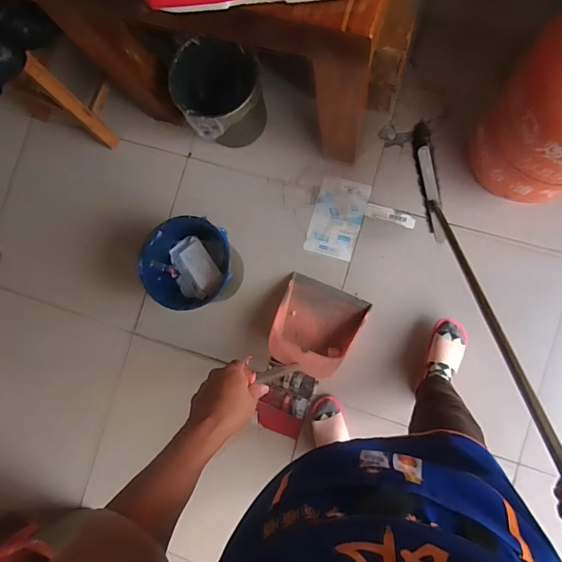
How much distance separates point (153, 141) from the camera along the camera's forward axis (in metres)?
1.495

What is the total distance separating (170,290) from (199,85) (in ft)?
2.076

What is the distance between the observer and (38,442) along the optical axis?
1659 mm

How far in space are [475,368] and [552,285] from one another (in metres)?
0.332

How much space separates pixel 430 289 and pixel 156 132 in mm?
1076

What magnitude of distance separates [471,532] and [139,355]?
1198mm

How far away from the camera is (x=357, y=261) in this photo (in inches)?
50.70

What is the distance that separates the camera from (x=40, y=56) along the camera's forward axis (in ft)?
4.273

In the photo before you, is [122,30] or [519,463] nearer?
[122,30]

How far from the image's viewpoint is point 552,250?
1.191 meters

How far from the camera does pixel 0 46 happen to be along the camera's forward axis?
1.011 metres

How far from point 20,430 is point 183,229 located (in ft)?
3.825

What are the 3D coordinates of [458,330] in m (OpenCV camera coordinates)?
(0.499, 0.140, 1.167)

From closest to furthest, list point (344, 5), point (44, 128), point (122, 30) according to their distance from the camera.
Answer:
point (344, 5) < point (122, 30) < point (44, 128)

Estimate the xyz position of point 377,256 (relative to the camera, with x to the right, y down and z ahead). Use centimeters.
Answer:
(29.6, -7.6, 127.9)

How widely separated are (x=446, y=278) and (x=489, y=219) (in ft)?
0.666

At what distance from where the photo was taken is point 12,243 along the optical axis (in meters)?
1.541

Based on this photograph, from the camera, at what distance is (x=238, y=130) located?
1.300 meters

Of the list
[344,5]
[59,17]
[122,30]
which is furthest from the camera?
[122,30]

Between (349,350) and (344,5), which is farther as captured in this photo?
(349,350)

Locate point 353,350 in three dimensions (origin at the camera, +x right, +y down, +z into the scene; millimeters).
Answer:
(222, 210, 1260)

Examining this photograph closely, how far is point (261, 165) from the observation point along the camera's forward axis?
136.9 cm

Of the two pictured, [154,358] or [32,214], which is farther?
[32,214]
